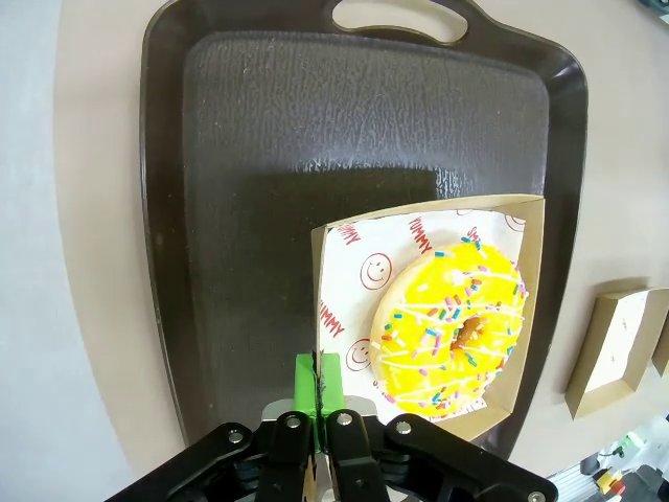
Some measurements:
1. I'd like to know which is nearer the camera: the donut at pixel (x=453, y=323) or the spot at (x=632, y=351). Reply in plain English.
Between the donut at pixel (x=453, y=323) and the spot at (x=632, y=351), the one that comes first in depth is the donut at pixel (x=453, y=323).
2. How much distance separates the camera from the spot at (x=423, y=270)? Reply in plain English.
Seen from the camera, the spot at (x=423, y=270) lies at a depth of 0.165 meters.
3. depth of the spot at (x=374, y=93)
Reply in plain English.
Seen from the camera, the spot at (x=374, y=93) lies at a depth of 0.217 meters.
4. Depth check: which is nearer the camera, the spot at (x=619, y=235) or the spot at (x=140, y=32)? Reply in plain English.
Of the two, the spot at (x=619, y=235) and the spot at (x=140, y=32), the one nearest the camera is the spot at (x=140, y=32).
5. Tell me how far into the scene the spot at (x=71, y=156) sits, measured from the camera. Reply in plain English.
The estimated depth of the spot at (x=71, y=156) from the camera is 0.187 meters.
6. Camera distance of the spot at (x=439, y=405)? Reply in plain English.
The estimated depth of the spot at (x=439, y=405) from the camera is 0.186 meters.
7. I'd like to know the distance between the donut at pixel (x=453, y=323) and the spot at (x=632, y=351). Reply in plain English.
The donut at pixel (x=453, y=323) and the spot at (x=632, y=351) are 0.372 meters apart.
